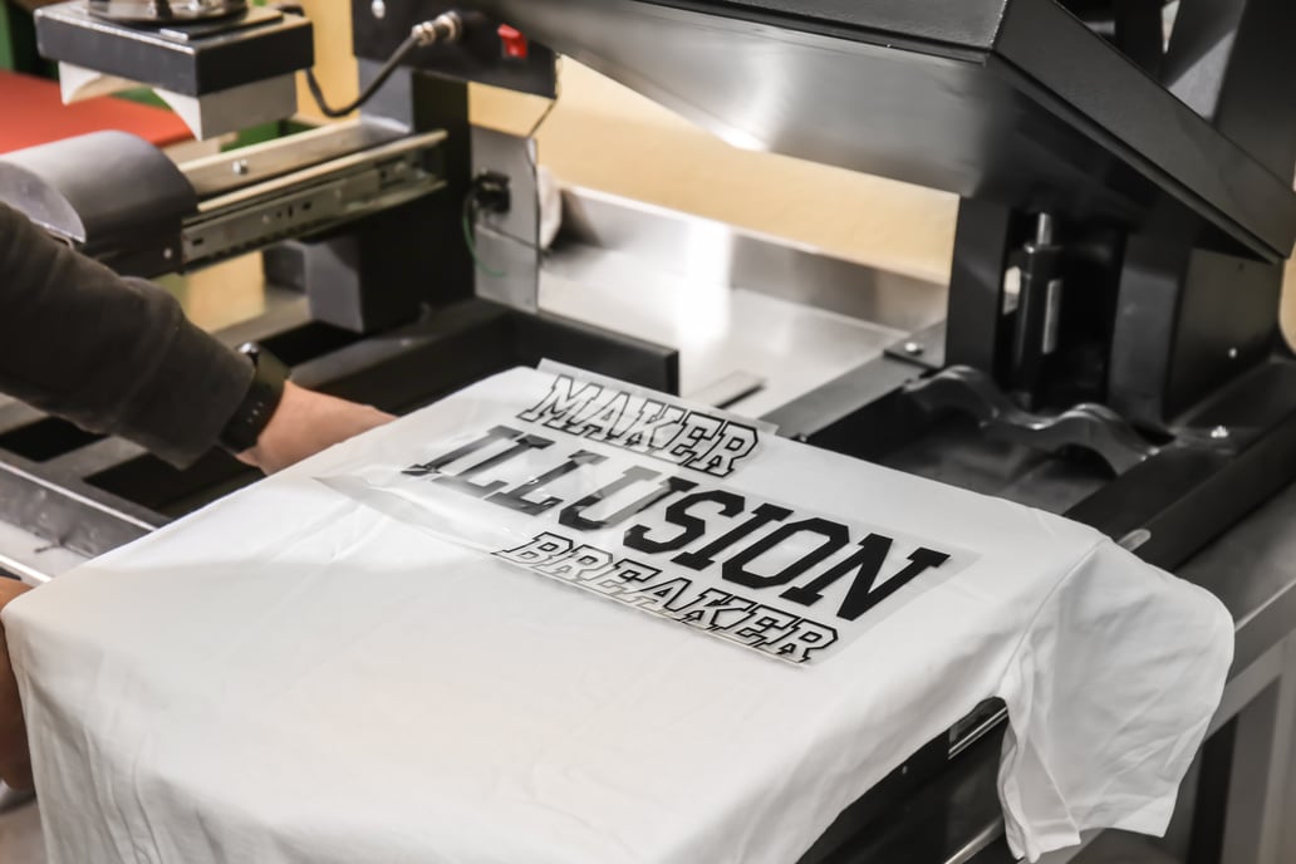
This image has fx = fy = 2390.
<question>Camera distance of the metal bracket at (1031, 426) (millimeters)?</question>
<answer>Depth: 1632 millimeters.</answer>
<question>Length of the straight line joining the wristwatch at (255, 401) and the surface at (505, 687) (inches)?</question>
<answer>It's about 15.9 inches.</answer>
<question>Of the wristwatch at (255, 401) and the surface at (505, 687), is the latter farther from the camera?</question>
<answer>no</answer>
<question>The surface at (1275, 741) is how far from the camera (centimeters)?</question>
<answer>Looks like 158.9 centimeters.</answer>
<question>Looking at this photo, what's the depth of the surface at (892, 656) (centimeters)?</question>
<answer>Approximately 122.8 centimeters.</answer>
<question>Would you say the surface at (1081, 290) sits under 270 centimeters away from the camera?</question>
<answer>yes</answer>
